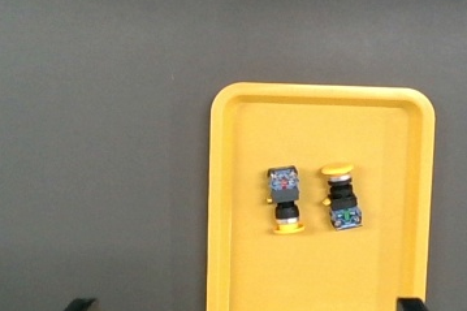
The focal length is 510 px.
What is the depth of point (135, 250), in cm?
63.4
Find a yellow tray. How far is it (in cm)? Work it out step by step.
Pixel: (312, 293)
Opposite edges: (209, 218), (428, 226)
Span in the image = sqrt((428 - 209)^2 + (226 - 218)^2) = 219 px
Actual span ≈ 26.7 cm
Depth = focal length * actual span / span in the image = 510 * 26.7 / 219 = 62.2 cm
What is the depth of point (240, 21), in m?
0.62
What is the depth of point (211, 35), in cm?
61.8
